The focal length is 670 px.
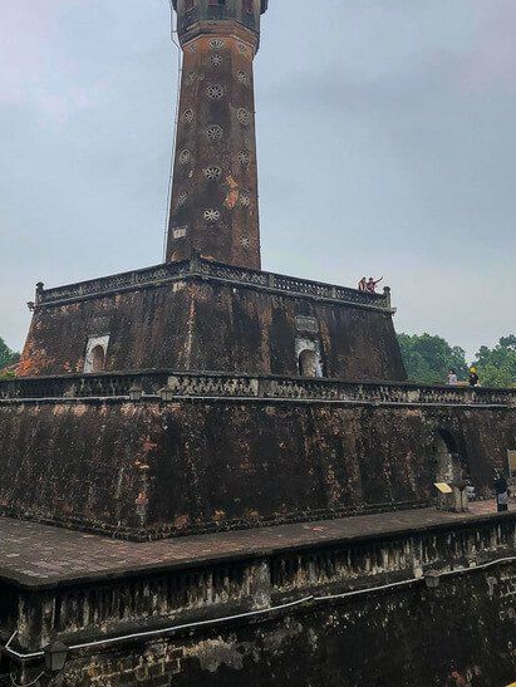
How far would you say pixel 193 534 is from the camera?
12.7 m

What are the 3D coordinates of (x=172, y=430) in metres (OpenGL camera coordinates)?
(-1.66, -1.67, -13.23)

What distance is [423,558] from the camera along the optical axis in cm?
1223

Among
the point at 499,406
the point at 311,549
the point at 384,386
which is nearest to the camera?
the point at 311,549

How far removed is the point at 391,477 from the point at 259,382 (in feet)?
14.8

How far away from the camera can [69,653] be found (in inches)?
320

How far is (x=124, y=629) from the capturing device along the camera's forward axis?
8596mm

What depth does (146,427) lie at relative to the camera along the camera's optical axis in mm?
13031

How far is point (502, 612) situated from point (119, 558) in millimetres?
7759

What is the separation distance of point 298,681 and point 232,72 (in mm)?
21016

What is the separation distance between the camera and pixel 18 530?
43.1ft

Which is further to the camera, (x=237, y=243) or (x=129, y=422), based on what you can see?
(x=237, y=243)

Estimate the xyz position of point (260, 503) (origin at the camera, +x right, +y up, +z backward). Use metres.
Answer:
(0.05, -3.22, -13.92)

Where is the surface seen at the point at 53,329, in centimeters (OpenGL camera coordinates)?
(-715, 50, -2350)

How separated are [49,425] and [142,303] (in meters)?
6.20

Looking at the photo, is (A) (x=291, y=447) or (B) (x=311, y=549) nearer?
(B) (x=311, y=549)

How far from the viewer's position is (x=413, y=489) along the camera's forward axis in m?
17.3

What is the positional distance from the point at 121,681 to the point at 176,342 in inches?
441

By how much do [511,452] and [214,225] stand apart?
12068mm

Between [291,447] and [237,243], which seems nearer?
[291,447]

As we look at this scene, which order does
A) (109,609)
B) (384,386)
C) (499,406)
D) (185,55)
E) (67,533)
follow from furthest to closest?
(185,55)
(499,406)
(384,386)
(67,533)
(109,609)

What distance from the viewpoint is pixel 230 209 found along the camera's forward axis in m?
23.5

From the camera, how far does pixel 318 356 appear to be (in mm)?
22395
